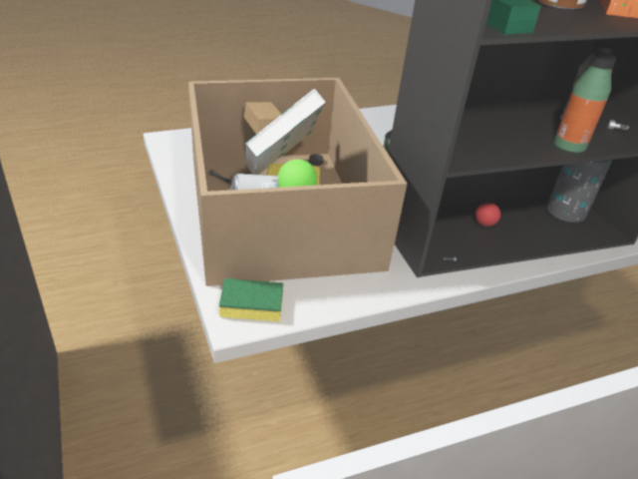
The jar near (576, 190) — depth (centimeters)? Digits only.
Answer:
104.9
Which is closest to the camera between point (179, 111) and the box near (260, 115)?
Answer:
box near (260, 115)
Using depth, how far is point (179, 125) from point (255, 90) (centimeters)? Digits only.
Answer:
168.6
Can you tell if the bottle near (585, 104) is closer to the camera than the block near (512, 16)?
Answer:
No
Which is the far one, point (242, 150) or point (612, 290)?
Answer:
point (612, 290)
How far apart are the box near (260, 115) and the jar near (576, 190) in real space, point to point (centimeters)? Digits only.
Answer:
58.5
